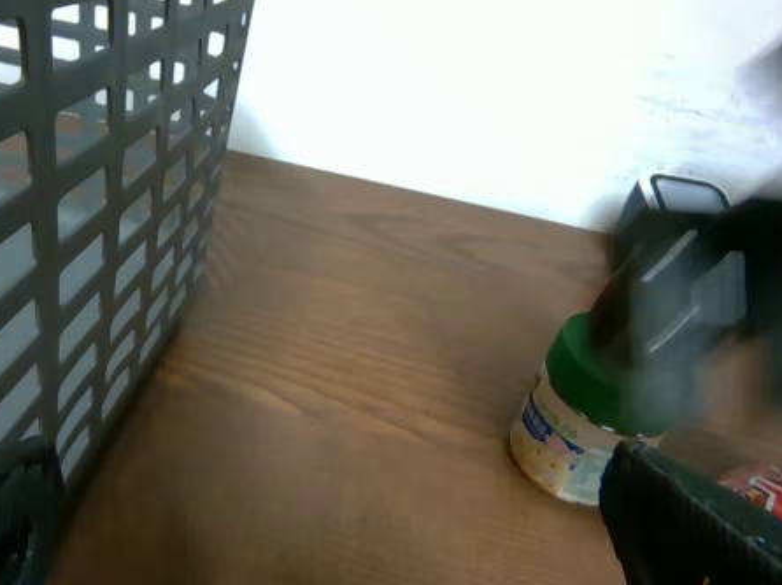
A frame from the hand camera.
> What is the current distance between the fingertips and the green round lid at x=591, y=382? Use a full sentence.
From the end effector fingertips to the green round lid at x=591, y=382 it is 8.2 inches.
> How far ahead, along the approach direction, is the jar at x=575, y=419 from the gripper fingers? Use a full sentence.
The forward offset of the jar at x=575, y=419 from the gripper's fingertips along the gripper's axis is 5.7 inches.
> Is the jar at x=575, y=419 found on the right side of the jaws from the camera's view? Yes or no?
yes
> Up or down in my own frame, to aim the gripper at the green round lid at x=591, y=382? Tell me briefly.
Go down.
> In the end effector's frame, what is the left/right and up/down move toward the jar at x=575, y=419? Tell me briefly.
Move 4.7 inches to the right and 4.4 inches down.
